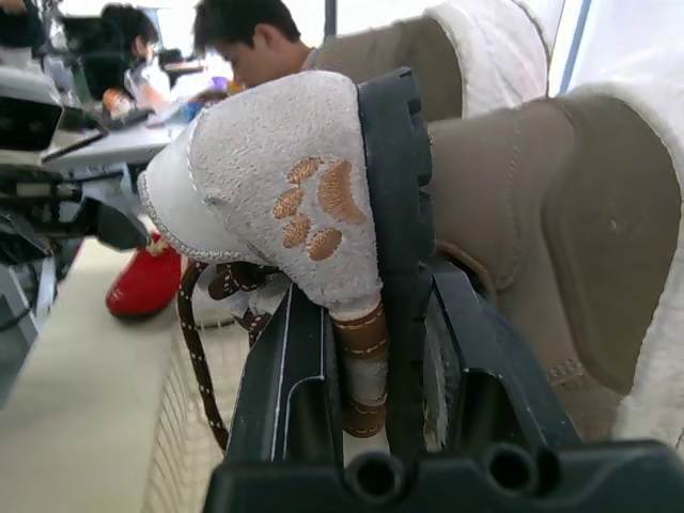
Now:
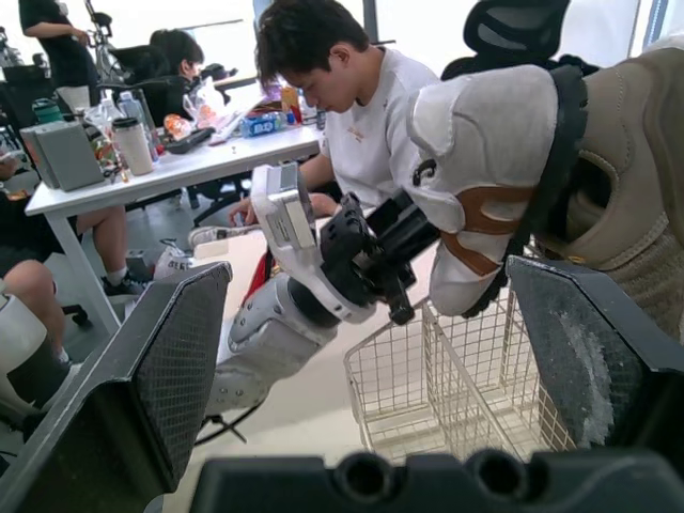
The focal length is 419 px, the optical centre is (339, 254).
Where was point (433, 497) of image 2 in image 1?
on the gripper
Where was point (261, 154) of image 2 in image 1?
hidden
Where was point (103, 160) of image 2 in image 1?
hidden
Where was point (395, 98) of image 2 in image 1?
hidden
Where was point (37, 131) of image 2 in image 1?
out of view
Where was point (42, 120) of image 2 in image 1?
out of view
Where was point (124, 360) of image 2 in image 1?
on the gripper
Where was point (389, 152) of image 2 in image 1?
hidden
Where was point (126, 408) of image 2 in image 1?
on the gripper
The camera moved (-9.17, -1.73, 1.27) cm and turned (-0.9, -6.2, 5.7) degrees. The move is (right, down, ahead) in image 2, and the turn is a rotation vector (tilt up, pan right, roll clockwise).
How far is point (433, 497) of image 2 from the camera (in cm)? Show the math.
Match in image 1: it moves with the camera, so can't triangulate
Depth: about 4.5 cm
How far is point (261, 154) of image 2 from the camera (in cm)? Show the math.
Match in image 1: hidden, so can't triangulate
Depth: about 141.6 cm
